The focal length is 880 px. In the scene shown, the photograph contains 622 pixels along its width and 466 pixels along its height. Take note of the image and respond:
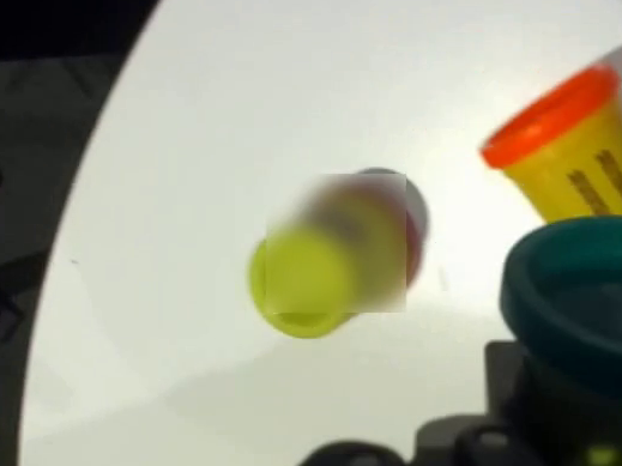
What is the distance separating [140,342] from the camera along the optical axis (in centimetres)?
40.3

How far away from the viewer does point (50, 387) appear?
0.431 metres

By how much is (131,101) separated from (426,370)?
160 millimetres

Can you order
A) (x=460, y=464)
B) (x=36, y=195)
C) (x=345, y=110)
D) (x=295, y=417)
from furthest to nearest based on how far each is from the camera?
(x=36, y=195), (x=295, y=417), (x=345, y=110), (x=460, y=464)

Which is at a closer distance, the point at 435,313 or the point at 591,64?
the point at 591,64

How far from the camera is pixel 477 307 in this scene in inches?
13.00

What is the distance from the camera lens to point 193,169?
36.9cm

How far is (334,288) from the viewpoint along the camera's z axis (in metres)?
0.289

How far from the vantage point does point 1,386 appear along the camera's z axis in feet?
5.106

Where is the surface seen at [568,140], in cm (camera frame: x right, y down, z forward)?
(7.9, -2.9, 26.3)

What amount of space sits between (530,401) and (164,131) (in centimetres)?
25.9

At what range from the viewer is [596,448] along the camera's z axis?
142 millimetres

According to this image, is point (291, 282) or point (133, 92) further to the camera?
point (133, 92)

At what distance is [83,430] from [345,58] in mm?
219

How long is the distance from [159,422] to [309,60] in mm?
180

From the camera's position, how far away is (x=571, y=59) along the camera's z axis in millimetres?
294

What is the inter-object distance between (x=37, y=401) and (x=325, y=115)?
205 millimetres

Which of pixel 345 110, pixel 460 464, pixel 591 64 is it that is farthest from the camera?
pixel 345 110

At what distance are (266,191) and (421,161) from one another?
0.066 meters

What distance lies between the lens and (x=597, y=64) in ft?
0.954

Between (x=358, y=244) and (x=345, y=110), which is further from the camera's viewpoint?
(x=345, y=110)

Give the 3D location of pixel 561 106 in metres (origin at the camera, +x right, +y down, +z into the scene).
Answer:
(0.081, -0.041, 0.277)

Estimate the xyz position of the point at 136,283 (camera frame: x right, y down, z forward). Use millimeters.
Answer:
(-73, 22, 395)
